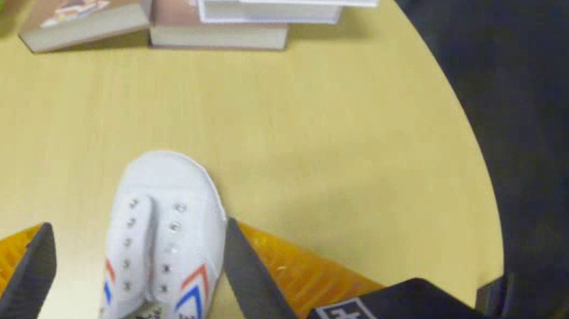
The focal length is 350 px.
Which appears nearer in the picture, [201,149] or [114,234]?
[114,234]

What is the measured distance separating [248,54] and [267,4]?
0.071m

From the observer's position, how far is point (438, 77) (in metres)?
0.439

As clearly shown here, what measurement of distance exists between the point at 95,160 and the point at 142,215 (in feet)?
0.339

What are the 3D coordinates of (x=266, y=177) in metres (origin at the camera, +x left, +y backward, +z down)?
(0.016, -0.332, 0.019)

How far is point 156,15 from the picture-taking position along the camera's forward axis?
35.9 cm

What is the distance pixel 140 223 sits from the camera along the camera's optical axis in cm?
24.3

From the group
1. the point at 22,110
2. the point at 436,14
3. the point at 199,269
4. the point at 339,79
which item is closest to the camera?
the point at 199,269

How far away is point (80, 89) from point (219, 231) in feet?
0.772

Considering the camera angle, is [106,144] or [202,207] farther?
[106,144]

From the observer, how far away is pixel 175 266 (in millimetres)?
238

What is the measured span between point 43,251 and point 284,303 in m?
0.094

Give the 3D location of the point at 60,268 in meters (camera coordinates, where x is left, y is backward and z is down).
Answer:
(0.179, -0.252, 0.120)

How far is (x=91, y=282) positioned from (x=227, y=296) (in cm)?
11.4

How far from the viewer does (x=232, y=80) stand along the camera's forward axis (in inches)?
14.74

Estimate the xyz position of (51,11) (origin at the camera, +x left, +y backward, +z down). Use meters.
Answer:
(0.266, -0.317, -0.200)

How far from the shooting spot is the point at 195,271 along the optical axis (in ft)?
0.777

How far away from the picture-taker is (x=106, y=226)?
27.9cm

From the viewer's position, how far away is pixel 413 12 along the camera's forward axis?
84.7cm

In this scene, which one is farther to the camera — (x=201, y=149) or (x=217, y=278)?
(x=201, y=149)

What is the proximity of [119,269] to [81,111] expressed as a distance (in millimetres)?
200

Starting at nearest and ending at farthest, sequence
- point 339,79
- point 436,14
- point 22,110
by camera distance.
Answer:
point 22,110 → point 339,79 → point 436,14

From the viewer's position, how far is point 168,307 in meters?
0.222
